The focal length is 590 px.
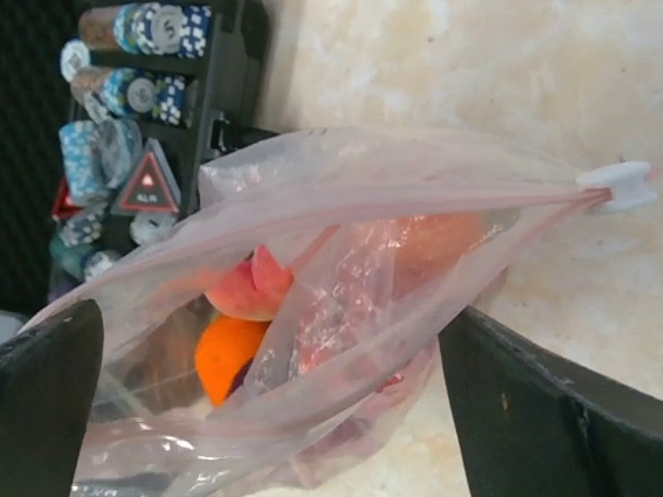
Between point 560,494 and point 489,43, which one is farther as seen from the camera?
point 489,43

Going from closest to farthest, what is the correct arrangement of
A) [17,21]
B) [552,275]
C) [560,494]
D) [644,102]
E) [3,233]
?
[560,494], [644,102], [552,275], [17,21], [3,233]

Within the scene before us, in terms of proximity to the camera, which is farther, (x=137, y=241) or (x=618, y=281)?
(x=137, y=241)

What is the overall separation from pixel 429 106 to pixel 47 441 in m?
0.292

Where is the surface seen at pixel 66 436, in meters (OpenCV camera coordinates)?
(-0.054, 0.038, 0.118)

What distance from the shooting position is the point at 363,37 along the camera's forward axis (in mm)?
382

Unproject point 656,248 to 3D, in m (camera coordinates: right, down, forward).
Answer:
(0.145, 0.000, 0.276)

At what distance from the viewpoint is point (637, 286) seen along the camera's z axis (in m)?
0.281

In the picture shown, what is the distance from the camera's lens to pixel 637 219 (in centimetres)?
28.0

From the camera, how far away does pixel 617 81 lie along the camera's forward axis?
28.4 centimetres

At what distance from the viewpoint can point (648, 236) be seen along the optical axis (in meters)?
0.278

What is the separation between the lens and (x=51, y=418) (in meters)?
0.110

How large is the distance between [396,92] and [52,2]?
1.237 ft

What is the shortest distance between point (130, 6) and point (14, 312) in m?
0.341

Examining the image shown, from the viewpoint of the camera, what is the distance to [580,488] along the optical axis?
8.3 cm

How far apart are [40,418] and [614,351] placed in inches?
10.28

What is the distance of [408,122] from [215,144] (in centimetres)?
14.4

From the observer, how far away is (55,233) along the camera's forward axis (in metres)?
0.572

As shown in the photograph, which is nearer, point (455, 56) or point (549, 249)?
point (549, 249)

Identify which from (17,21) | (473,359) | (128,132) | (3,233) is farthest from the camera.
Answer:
(3,233)

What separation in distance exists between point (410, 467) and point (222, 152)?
24.4 centimetres

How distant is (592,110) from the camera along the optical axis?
0.957ft

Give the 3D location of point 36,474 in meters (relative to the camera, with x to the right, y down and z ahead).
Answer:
(-0.053, 0.041, 0.103)
